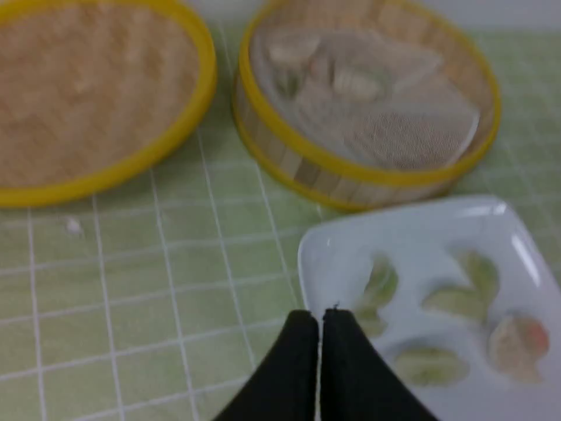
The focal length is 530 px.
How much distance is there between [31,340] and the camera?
1.243ft

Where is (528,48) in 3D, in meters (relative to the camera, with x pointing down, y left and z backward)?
(-0.214, -0.326, -0.683)

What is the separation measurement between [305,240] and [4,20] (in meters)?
0.352

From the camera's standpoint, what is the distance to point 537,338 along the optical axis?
1.439 feet

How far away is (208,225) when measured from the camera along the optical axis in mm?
450

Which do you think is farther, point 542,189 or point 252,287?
point 542,189

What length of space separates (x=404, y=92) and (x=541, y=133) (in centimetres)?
18.3

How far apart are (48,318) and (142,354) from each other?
7.1 cm

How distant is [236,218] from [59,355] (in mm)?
170

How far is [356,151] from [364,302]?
14.7cm

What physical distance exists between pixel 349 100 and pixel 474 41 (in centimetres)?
25.3

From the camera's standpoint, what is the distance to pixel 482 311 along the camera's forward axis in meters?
0.445

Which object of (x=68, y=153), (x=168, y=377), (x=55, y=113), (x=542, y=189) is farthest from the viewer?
(x=542, y=189)

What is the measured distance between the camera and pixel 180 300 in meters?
0.411

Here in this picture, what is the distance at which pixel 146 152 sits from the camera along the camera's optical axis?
1.252ft

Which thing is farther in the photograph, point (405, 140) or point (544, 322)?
point (405, 140)

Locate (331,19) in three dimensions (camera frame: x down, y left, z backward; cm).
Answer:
(-20.9, -5.6, -57.7)

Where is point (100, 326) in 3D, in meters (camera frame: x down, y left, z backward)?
(0.084, 0.130, -0.392)

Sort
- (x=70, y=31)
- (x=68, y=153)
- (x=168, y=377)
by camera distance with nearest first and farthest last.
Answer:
(x=168, y=377) < (x=68, y=153) < (x=70, y=31)

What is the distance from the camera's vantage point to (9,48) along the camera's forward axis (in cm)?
49.8

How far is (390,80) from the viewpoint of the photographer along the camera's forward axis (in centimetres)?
54.9

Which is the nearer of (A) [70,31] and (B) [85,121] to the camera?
(B) [85,121]

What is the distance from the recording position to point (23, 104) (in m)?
0.464
